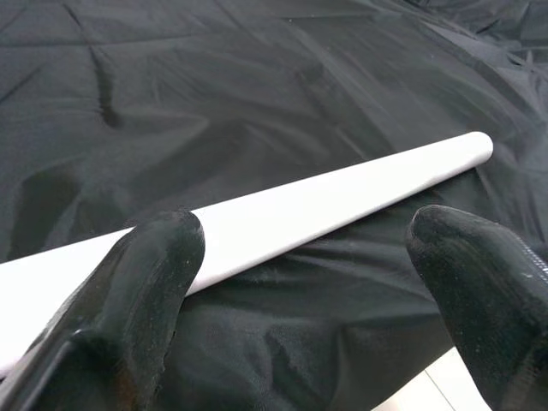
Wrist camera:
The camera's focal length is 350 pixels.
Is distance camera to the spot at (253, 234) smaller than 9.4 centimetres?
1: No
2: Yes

1

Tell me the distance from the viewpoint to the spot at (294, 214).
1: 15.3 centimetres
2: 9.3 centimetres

1

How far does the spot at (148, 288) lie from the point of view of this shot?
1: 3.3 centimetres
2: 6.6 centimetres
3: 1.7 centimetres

2

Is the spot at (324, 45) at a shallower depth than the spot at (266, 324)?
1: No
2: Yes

1

